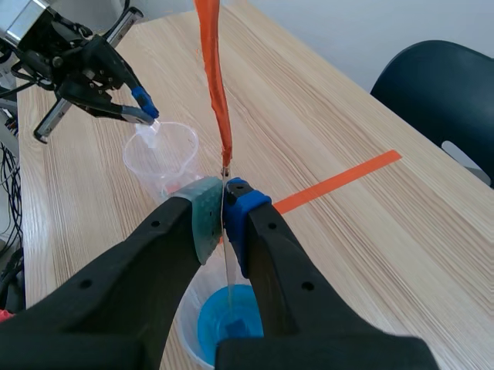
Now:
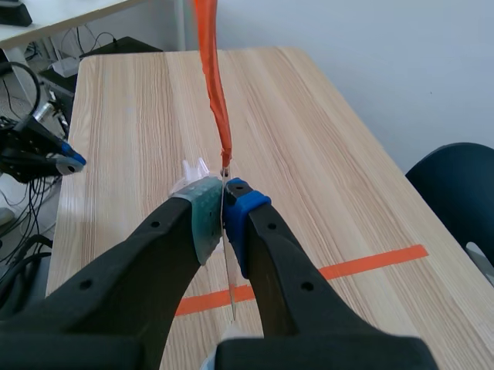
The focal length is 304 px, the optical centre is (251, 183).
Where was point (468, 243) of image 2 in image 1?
[444, 143]
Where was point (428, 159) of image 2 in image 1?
[388, 71]
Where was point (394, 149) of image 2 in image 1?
[362, 82]
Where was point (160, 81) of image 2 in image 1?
hidden
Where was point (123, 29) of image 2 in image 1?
hidden
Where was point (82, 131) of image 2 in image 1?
[31, 124]
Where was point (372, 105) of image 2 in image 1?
[329, 43]
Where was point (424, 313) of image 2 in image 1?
[407, 210]
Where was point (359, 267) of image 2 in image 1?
[334, 184]
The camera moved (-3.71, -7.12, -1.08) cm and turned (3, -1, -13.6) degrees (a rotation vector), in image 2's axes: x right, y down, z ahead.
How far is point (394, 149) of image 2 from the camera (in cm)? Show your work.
Match in image 1: (362, 82)
Lens distortion: small
With the camera's turn undone = (362, 82) rotated by (-3, 1, 13.6) degrees = (385, 128)
Disparity in y = 128 − 149 = -21 px
Pixels from centre = 128 − 183 = -55 px
Depth = (focal length × move down − pixels from centre × move ahead) ÷ disparity = (304 × (-7.12) − (-55) × (-1.08)) ÷ (-21) = (-2164.48 − 59.4) ÷ (-21) = -2223.88 ÷ (-21) = 105.9 cm
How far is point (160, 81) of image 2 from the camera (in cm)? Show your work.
Match in image 1: hidden, so can't triangulate
Depth by eye ≈ 70.6 cm
